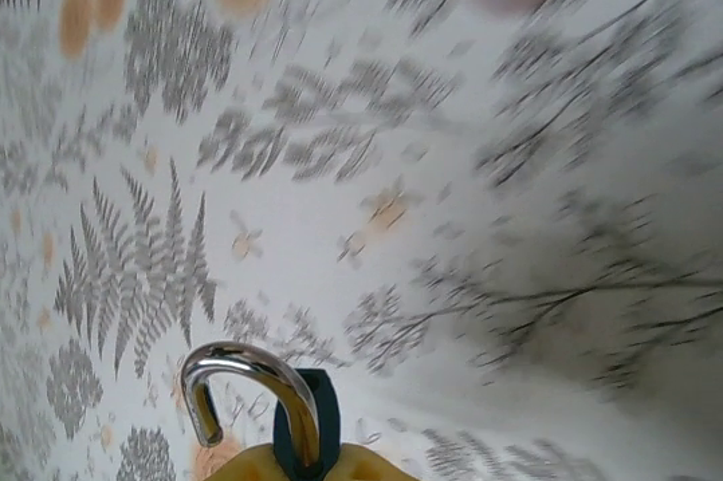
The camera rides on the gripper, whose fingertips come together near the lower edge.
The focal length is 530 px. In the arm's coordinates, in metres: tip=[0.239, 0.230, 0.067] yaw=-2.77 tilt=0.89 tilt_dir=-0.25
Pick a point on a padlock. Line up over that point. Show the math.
Padlock: pixel (301, 420)
Going straight down, the gripper lands at: (457, 420)
Offset right in the image ≈ 0.007 m (measured parallel to the ground, though from here the point appears left of the landing spot)
Offset up in the image ≈ 0.012 m
Image right, in the arm's axes = (cos(yaw), sin(yaw)) = (cos(-2.77), sin(-2.77)) = (-0.932, -0.363)
Image up, in the arm's axes = (-sin(yaw), cos(yaw)) = (0.363, -0.932)
Move = offset right · image right + offset up · image up = 0.007 · (-0.932, -0.363) + 0.012 · (0.363, -0.932) = (-0.002, -0.014) m
Target = tip + move = (0.239, 0.230) + (-0.002, -0.014) = (0.237, 0.216) m
Length of the move = √((-0.002)² + (-0.014)²) = 0.014 m
Lined up to begin with (within 0.02 m)? 0.014 < 0.02, so yes
